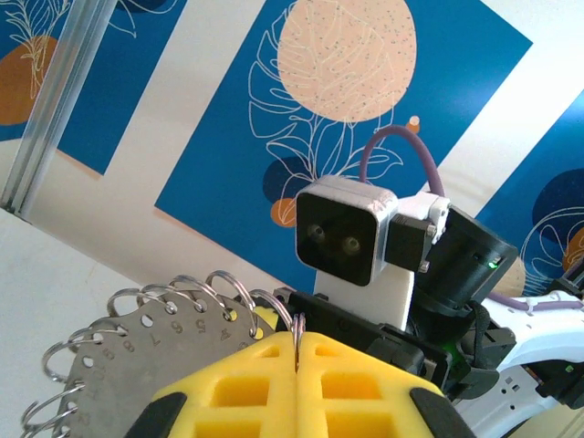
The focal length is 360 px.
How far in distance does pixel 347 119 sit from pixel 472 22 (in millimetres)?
258

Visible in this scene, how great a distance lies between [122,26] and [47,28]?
112 mm

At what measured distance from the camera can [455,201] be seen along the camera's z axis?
691 millimetres

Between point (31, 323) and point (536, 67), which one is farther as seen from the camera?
point (536, 67)

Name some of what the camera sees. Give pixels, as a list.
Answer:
- keyring (128, 365)

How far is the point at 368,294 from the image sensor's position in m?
0.190

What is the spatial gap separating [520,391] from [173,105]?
0.677 metres

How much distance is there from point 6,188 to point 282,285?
563 millimetres

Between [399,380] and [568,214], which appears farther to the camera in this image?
[568,214]

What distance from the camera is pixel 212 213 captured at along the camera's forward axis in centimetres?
71.3

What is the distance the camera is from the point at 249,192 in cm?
69.7

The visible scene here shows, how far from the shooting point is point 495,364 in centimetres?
27.1

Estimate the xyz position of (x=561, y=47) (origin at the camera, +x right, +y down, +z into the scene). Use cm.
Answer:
(45.7, -29.0, 60.4)

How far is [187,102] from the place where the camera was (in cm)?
64.8

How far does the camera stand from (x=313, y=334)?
8.8 centimetres

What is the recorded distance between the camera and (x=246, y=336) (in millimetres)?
152

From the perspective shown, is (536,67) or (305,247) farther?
(536,67)

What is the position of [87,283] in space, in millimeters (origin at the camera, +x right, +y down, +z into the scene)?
(-356, 112, 617)
